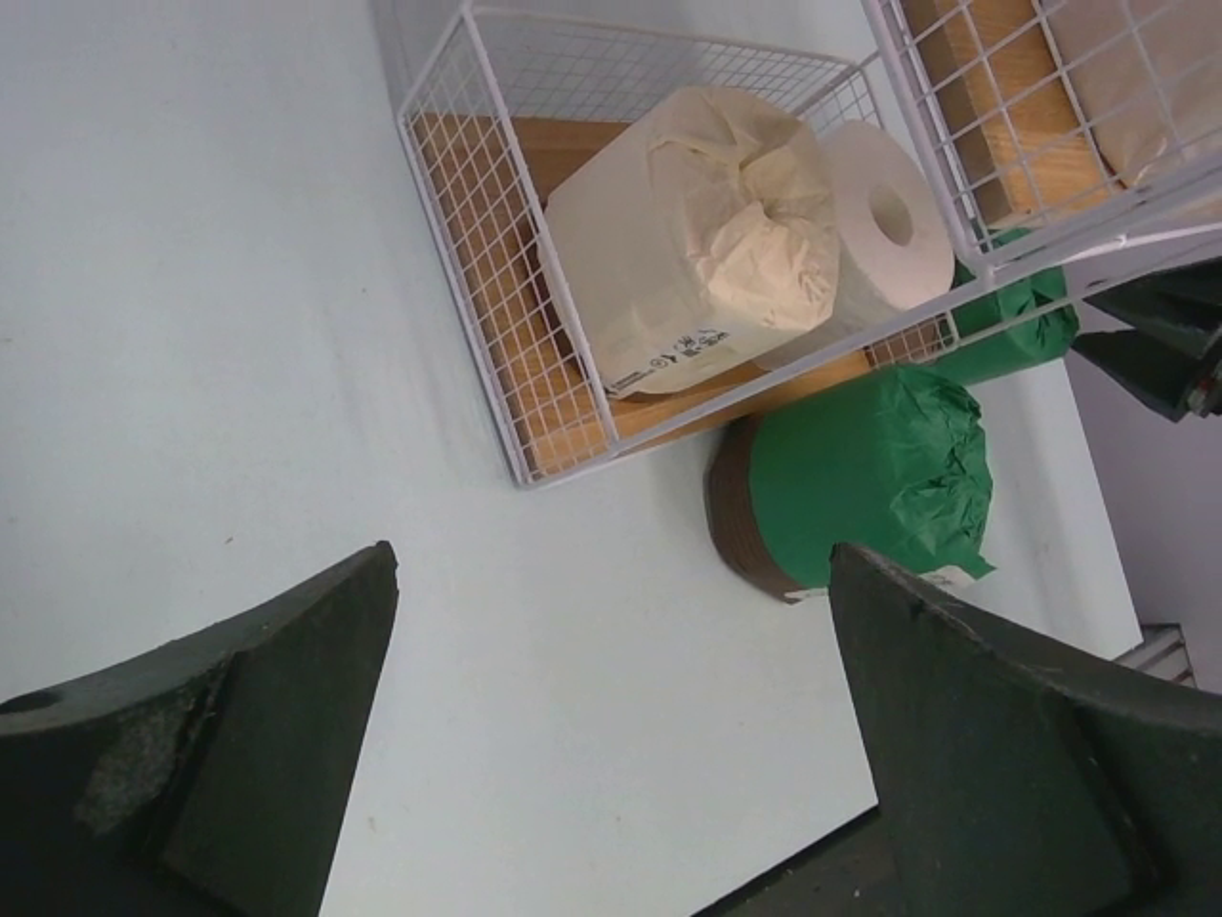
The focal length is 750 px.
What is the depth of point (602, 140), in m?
0.44
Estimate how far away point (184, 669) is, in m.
0.09
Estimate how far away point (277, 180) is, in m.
0.33
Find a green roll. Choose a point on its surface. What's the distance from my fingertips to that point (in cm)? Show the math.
Where the fingertips would meet: pixel (608, 553), depth ≈ 14.9 cm
Green roll: pixel (875, 463), depth ≈ 34.9 cm
Forward = object depth − fingertip depth = 34.9 − 14.9 = 20.0 cm
Right of the fingertips ≈ 12.3 cm
Down from the fingertips ≈ -1.8 cm
Distance = √(forward² + right² + down²) = √(20.0² + 12.3² + (-1.8)²) = 23.5 cm
